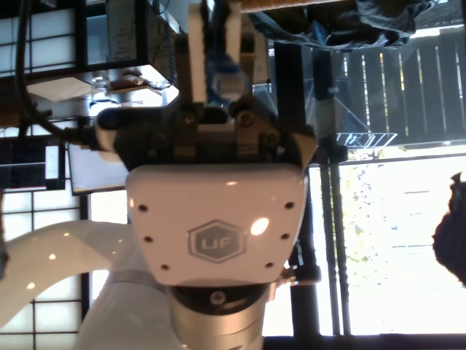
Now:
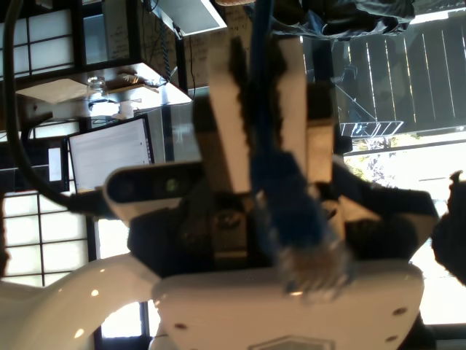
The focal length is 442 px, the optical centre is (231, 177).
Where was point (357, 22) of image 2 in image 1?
[360, 34]
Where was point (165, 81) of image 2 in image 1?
[169, 84]
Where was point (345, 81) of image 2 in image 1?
[340, 92]
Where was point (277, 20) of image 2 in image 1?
[282, 28]
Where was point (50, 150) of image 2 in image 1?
[48, 148]
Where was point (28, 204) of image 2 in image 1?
[23, 201]
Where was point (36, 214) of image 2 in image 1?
[30, 212]
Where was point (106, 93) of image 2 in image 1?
[110, 93]
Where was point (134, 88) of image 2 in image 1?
[137, 89]
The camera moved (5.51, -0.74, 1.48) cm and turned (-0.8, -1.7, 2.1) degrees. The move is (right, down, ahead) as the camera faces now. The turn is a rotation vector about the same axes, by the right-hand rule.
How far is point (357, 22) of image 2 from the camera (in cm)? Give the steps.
Match in image 1: (360, 34)
Lens distortion: small
Corrected for the turn = (360, 34) rotated by (0.8, 1.7, -2.1) degrees = (369, 21)
Disparity in x = 369 - 357 = 12 px
Pixels from centre = 369 - 231 = 138 px
Depth = (focal length × move right - pixels from centre × move ahead) / disparity = (442 × 5.51 - 138 × 1.48) / 12 = (2435.42 - 204.24) / 12 = 2231.18 / 12 = 185.9 cm
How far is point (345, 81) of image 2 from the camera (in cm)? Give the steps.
Match in image 1: (340, 92)
Lens distortion: small
Corrected for the turn = (340, 92) rotated by (0.8, 1.7, -2.1) degrees = (351, 81)
Disparity in x = 351 - 345 = 6 px, too small to triangulate
Estimated depth ≈ 308.6 cm
